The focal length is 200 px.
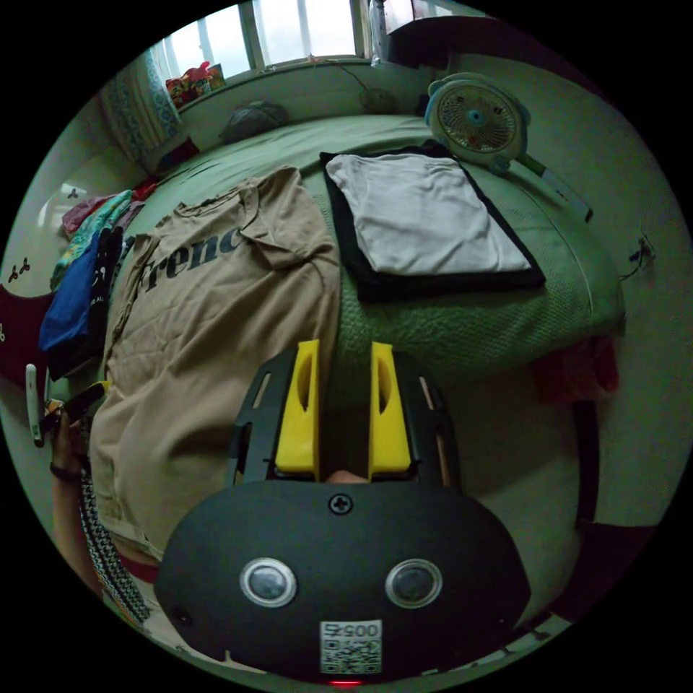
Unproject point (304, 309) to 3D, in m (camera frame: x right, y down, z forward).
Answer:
(-0.049, -0.046, 0.218)

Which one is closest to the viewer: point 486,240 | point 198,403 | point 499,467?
point 198,403

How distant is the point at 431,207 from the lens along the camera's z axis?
242mm

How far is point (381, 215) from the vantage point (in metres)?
0.22

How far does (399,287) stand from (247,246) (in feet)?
0.81

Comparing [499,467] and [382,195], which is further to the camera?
[499,467]

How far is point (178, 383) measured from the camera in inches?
8.26

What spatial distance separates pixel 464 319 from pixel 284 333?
211 mm

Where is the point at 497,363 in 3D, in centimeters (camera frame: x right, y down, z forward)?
(20.9, 1.8, 23.9)

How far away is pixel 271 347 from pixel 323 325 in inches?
2.47

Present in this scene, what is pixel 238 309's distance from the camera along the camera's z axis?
22.2 centimetres

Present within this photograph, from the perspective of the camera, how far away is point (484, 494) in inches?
21.18

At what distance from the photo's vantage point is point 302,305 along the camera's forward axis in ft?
0.72

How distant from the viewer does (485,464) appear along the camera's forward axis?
578mm

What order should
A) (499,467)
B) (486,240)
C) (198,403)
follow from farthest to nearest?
(499,467), (486,240), (198,403)

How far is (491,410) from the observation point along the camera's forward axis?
0.64 metres

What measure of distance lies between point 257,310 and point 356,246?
0.14m

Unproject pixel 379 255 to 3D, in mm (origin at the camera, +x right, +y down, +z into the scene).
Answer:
(33, -104, 203)

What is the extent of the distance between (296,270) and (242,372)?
140 mm

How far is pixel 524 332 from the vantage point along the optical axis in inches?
8.98

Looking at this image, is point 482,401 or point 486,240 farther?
point 482,401

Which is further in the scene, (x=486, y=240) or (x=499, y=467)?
(x=499, y=467)

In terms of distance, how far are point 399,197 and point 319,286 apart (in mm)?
194
